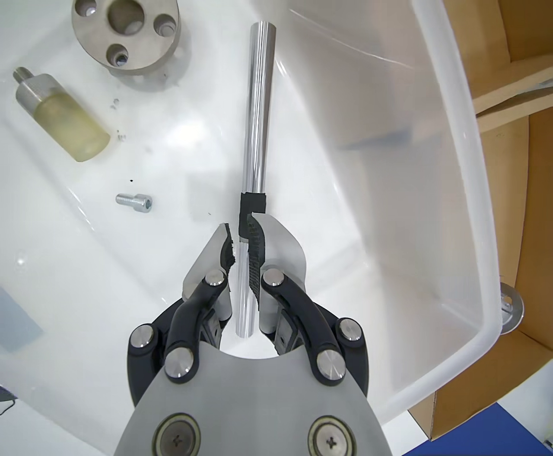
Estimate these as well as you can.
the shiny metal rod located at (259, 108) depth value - 14 cm.
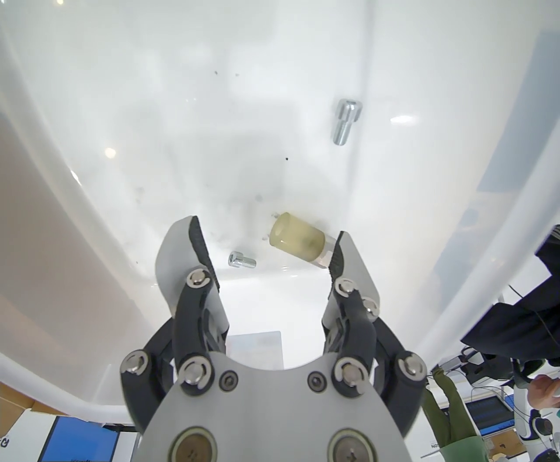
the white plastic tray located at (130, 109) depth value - 11 cm.
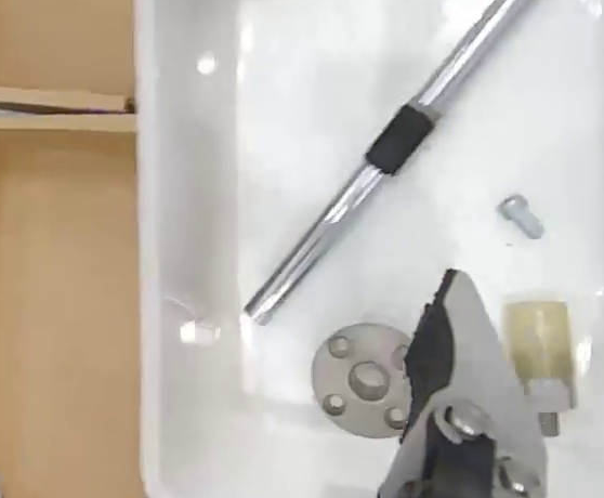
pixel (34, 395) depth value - 33 cm.
